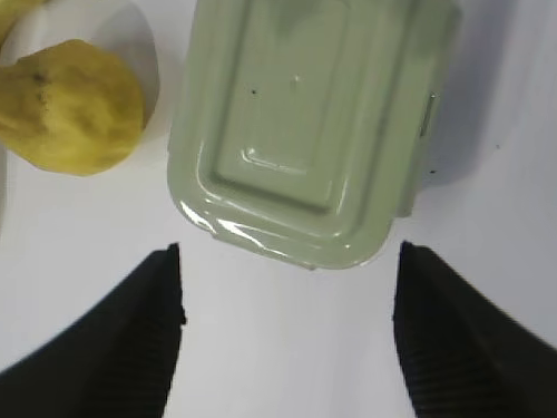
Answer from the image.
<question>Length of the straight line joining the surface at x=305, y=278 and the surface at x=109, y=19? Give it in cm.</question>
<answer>Roughly 17.8 centimeters</answer>
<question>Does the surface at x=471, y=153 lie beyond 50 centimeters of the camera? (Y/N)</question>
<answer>N</answer>
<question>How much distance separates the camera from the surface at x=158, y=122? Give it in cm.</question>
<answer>Roughly 29.9 centimeters</answer>
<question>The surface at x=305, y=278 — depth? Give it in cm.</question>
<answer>Roughly 28.6 centimeters</answer>
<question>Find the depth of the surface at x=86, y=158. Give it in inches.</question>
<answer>Roughly 10.4 inches</answer>
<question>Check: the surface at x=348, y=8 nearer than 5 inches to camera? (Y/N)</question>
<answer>N</answer>
